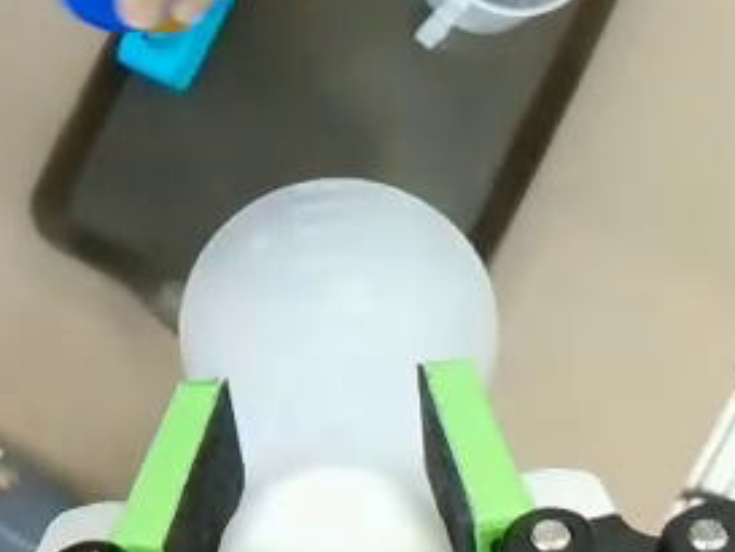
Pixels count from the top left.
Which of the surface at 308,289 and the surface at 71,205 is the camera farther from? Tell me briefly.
Farther: the surface at 71,205
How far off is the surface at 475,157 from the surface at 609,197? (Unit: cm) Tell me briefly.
Close to 9.9 centimeters.
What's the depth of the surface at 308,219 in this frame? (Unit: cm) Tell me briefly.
The depth is 21.7 centimeters.
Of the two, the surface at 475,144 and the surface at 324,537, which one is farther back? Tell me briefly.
The surface at 475,144 is more distant.
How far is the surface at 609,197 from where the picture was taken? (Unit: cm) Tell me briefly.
Roughly 65.8 centimeters.
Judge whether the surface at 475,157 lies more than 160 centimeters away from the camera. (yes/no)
no
